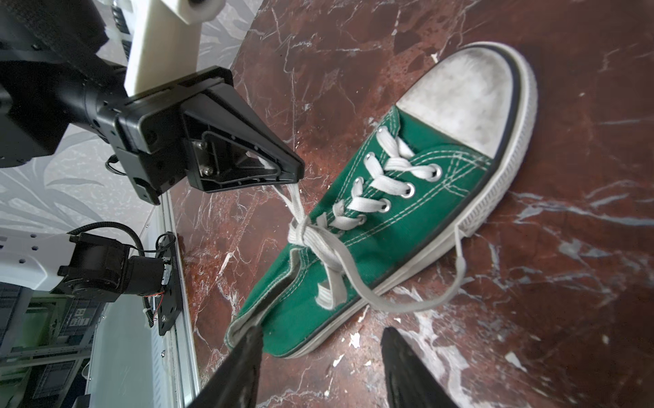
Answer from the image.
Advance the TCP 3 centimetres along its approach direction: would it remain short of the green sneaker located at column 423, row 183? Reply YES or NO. YES
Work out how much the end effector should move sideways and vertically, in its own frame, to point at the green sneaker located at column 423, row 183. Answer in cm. right 6.4, then up 3.7
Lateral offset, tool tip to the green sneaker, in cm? right 6.4
